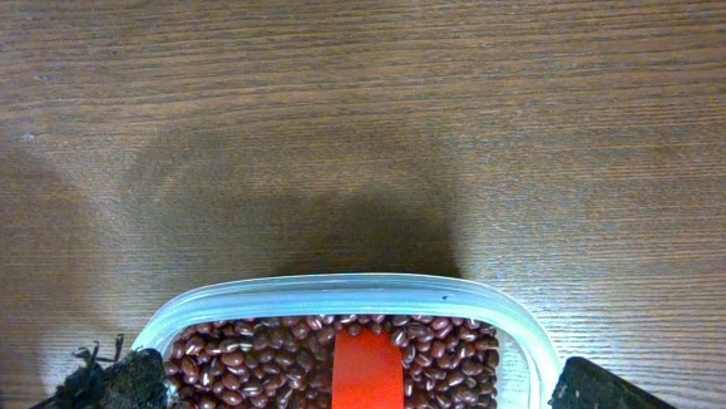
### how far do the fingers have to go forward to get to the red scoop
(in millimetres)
52

